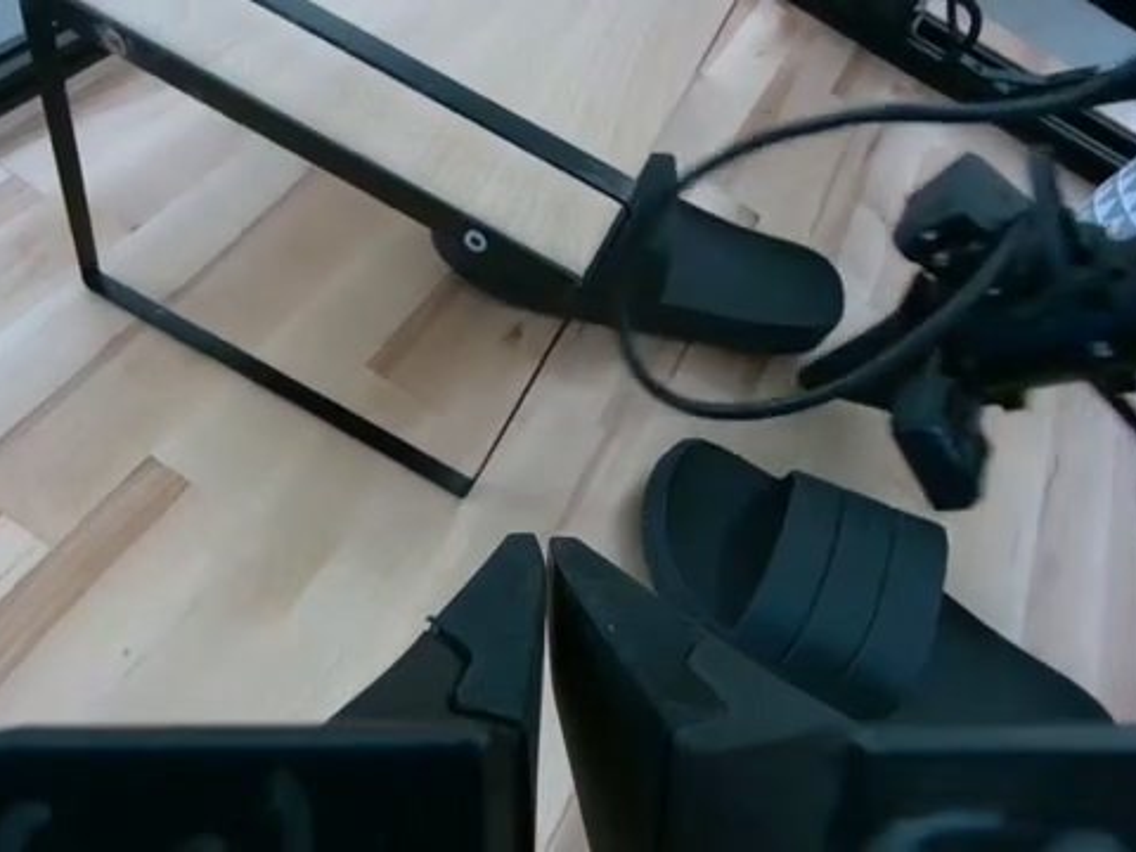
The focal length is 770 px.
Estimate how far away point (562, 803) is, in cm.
28.8
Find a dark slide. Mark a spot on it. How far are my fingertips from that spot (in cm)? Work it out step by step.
Where the fingertips would meet: at (546, 567), depth ≈ 11.0 cm
Dark slide: at (796, 564), depth ≈ 32.5 cm
Ahead = object depth - fingertip depth = 32.5 - 11.0 = 21.5 cm
Right of the fingertips ≈ 12.6 cm
Down from the fingertips ≈ 3.7 cm
Distance = √(ahead² + right² + down²) = √(21.5² + 12.6² + 3.7²) = 25.2 cm
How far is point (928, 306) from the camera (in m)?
0.320
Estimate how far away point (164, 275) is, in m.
0.345
